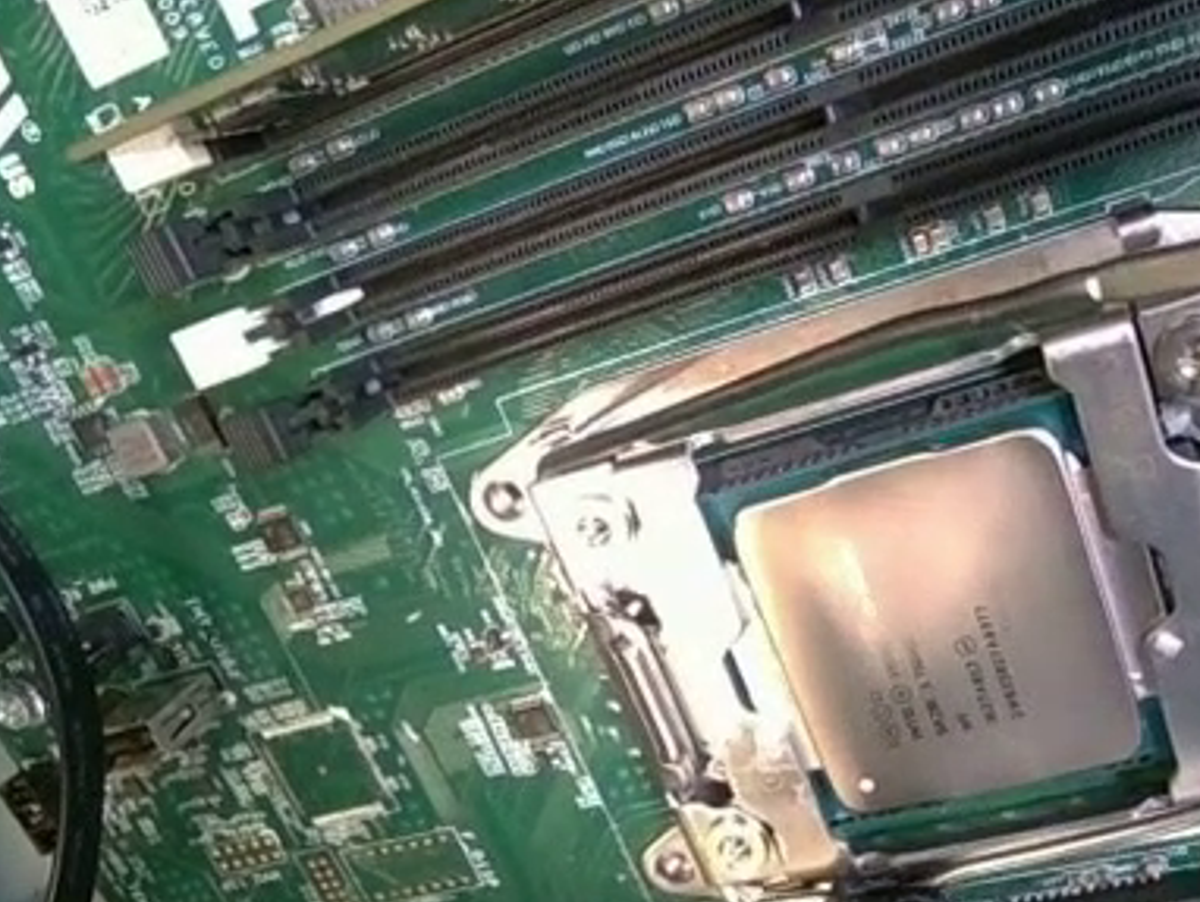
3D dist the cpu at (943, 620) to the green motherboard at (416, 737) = 77 mm
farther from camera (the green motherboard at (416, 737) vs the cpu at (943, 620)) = The green motherboard
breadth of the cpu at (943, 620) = 37 mm
